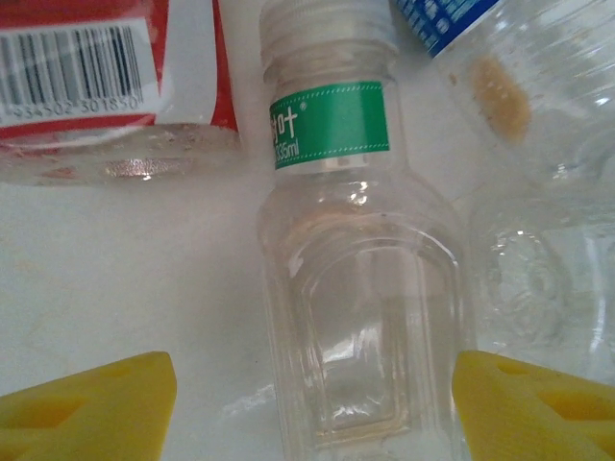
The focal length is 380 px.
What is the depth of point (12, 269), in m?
0.14
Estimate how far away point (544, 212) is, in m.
0.15
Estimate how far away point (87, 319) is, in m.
0.14
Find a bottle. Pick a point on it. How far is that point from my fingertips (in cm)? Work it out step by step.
Where the fingertips would meet: pixel (314, 370), depth ≈ 9.4 cm
Bottle: pixel (368, 311), depth ≈ 13.8 cm
Forward = object depth - fingertip depth = 13.8 - 9.4 = 4.4 cm
Right of the fingertips ≈ 2.0 cm
Down from the fingertips ≈ -0.5 cm
Total distance = sqrt(forward^2 + right^2 + down^2) = sqrt(4.4^2 + 2.0^2 + (-0.5)^2) = 4.9 cm
